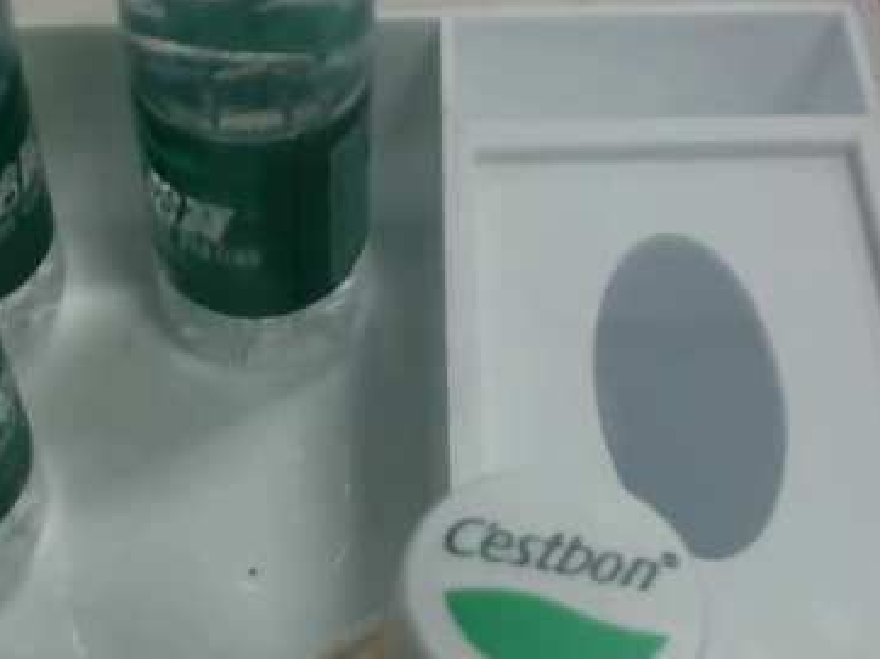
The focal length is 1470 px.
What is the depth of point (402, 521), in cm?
40.1
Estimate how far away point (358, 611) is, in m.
0.387
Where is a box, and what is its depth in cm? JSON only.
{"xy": [237, 511], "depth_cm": 40.6}
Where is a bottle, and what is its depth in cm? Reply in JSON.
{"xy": [254, 49], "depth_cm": 33.2}
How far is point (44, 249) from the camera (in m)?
0.412
